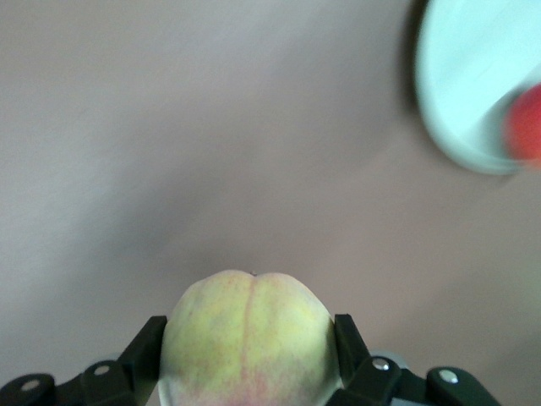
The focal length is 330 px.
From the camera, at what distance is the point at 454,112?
0.968ft

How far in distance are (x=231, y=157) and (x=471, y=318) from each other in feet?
1.201

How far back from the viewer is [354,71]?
0.918 feet

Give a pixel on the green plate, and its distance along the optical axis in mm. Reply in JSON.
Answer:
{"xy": [461, 76], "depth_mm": 287}

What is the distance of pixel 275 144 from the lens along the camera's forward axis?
11.62 inches

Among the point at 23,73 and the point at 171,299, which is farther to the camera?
the point at 171,299

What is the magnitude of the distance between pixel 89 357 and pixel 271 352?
331 millimetres

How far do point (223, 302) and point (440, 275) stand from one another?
33.6 cm

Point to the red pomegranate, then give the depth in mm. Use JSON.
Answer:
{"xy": [526, 127], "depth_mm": 280}

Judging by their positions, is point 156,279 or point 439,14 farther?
point 156,279

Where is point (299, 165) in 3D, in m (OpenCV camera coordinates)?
(0.025, -0.036, 0.306)

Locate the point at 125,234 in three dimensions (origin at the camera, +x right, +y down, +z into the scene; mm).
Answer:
(-140, 29, 309)

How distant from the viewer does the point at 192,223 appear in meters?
0.314

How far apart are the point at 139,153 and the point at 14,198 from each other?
0.115 m

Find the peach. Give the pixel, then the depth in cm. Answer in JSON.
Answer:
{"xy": [250, 337], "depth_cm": 11.4}

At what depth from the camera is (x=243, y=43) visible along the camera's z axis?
0.854ft

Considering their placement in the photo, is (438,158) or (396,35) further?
(438,158)

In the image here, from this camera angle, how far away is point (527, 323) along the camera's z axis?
43.5cm

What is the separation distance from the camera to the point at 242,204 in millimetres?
313

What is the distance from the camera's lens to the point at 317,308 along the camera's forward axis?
5.36 inches
